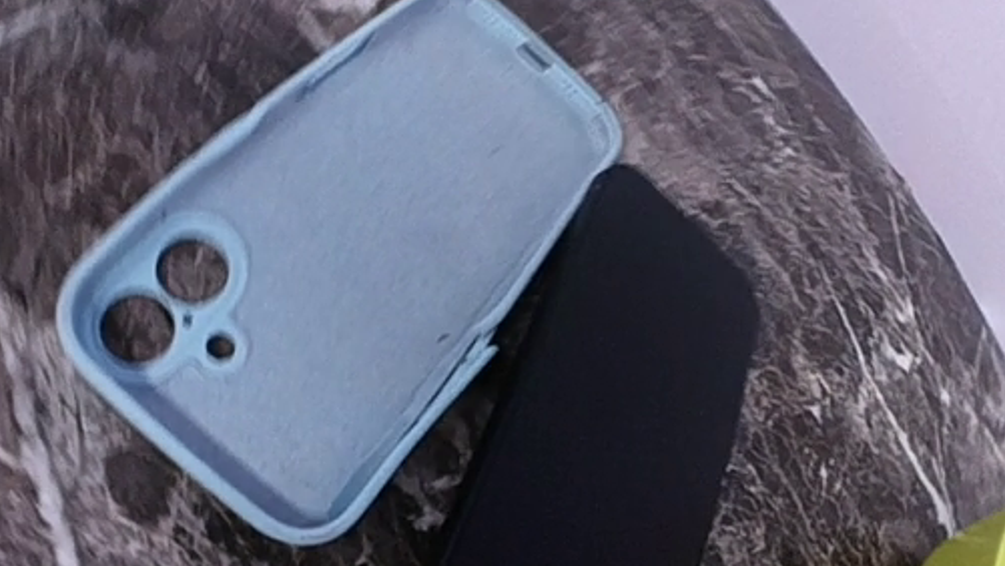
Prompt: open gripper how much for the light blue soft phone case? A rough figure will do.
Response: ~8 cm

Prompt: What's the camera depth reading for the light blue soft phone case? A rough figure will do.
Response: ~16 cm

